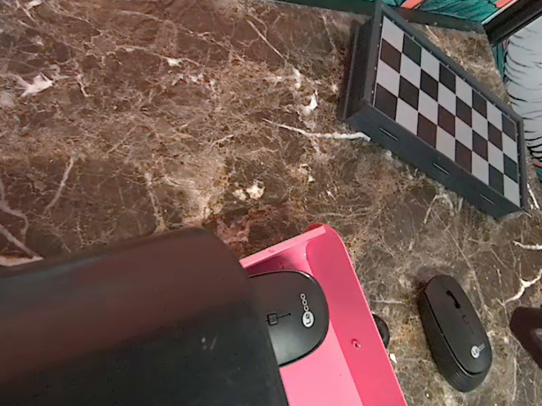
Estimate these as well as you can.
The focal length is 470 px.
Tell me which of pixel (75,184) and pixel (147,366) sits nearer to the lens.
=> pixel (147,366)
From where this photo was taken, how far away is pixel (122,54), in millimetres? Roughly is fine. Number only.
=> 349
Depth reading at pixel (173,43), in millimetres? Roughly is fine. Number only.
=> 373
